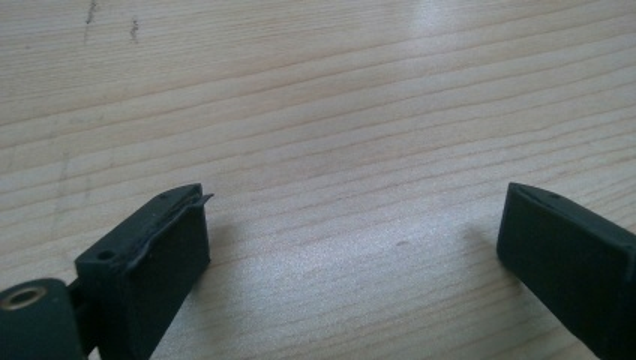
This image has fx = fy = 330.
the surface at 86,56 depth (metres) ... 0.141
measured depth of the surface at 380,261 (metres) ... 0.101
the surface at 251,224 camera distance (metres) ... 0.107
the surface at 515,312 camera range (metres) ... 0.095
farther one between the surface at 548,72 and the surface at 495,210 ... surface at 548,72
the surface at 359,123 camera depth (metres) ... 0.124
